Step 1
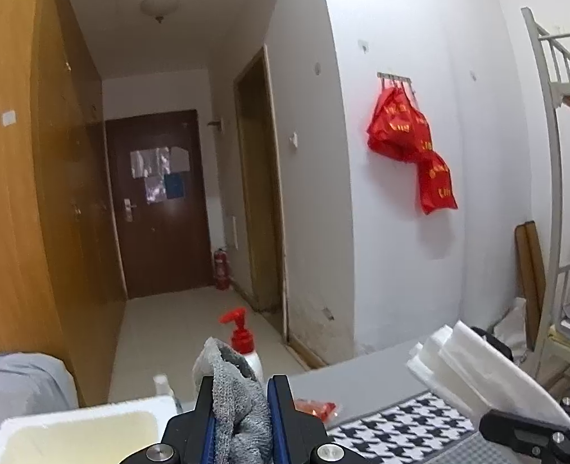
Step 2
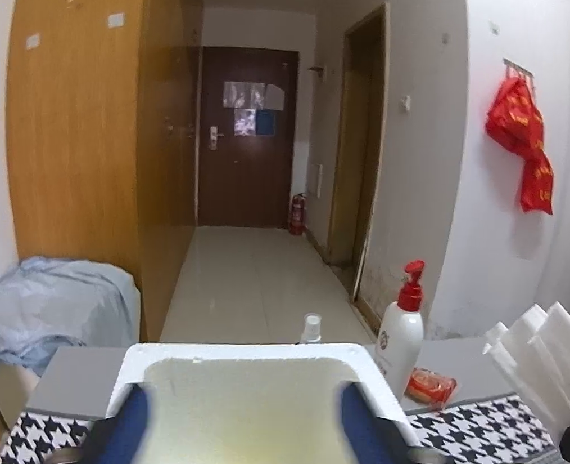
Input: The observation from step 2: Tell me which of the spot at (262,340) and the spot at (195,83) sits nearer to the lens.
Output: the spot at (262,340)
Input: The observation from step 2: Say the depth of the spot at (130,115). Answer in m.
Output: 1.14 m
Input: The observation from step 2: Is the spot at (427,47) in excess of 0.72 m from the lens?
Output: yes
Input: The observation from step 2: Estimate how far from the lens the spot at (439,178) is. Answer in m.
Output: 1.45 m
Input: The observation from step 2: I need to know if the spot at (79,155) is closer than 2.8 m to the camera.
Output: yes
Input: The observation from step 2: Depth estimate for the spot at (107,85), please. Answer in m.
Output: 1.09 m
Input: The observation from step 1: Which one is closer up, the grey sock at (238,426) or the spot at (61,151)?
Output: the grey sock at (238,426)
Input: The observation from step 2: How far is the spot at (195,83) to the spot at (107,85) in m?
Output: 2.27 m
